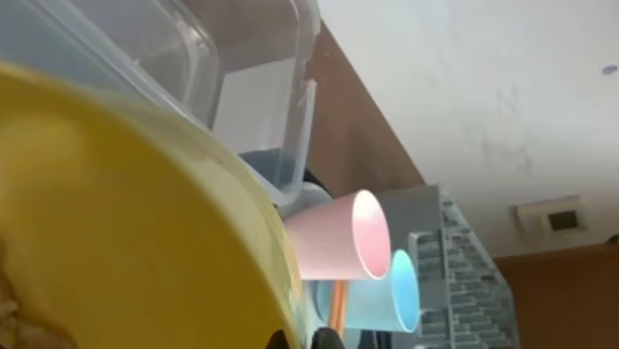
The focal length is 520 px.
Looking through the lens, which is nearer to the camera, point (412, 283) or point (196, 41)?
point (196, 41)

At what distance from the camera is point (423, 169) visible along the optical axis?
985mm

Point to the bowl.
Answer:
(68, 235)

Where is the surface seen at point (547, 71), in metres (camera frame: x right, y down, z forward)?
(0.348, -0.150, 0.760)

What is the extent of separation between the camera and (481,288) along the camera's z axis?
3.102ft

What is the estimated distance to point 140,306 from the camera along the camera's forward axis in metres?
0.133

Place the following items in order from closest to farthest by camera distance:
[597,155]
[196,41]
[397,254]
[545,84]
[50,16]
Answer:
[50,16] < [196,41] < [397,254] < [545,84] < [597,155]

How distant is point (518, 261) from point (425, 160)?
477 millimetres

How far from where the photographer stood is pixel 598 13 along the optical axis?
0.669 meters

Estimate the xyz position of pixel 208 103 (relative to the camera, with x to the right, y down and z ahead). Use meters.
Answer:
(-0.079, -0.055, 0.406)

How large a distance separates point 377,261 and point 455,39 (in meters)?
0.401

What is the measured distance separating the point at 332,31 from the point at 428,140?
292 millimetres

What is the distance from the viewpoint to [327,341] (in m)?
0.086

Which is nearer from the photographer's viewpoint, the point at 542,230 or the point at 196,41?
the point at 196,41

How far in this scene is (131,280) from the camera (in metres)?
0.132

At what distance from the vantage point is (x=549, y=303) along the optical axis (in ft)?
3.859

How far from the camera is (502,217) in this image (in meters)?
1.107

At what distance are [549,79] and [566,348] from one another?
2.118 ft
